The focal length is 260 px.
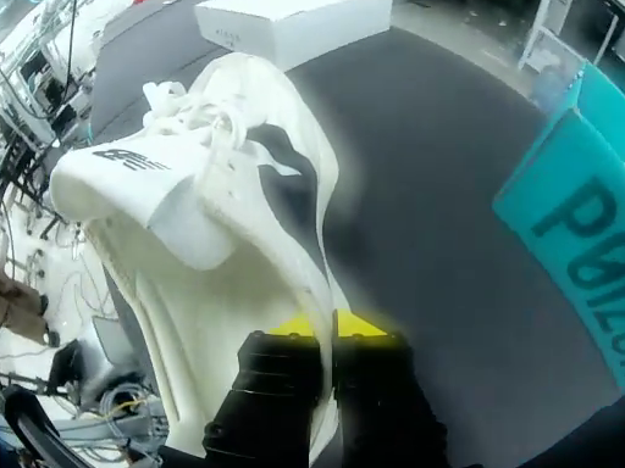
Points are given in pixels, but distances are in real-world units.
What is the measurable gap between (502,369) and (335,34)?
21.19 inches

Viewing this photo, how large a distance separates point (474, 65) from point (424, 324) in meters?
0.48

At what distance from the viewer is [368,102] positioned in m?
0.31

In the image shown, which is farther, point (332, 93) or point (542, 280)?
point (332, 93)

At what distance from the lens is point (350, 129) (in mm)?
296

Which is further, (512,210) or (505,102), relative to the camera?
(505,102)

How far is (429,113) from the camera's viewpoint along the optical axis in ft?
0.98

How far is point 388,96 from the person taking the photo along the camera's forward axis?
0.32 metres

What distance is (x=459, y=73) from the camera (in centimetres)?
33.5

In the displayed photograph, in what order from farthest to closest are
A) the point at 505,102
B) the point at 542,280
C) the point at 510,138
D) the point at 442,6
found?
the point at 442,6 > the point at 505,102 > the point at 510,138 > the point at 542,280

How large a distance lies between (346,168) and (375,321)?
161 mm

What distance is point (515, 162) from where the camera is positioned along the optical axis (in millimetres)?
256

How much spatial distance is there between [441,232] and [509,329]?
0.419 feet

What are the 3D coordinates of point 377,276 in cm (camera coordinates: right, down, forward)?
(5.8, 3.9, 22.7)

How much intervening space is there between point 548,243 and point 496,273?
0.224ft

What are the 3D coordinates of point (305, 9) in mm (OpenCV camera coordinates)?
(-18, -340, 281)

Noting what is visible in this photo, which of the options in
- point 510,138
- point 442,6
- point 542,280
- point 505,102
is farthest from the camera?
point 442,6

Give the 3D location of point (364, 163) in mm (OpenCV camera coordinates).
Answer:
(57, -77, 274)

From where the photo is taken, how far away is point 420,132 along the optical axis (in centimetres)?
28.6

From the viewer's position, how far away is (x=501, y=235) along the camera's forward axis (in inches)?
8.82

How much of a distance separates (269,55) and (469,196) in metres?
0.36

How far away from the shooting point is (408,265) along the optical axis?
0.23 m

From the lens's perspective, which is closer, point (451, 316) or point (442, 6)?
point (451, 316)
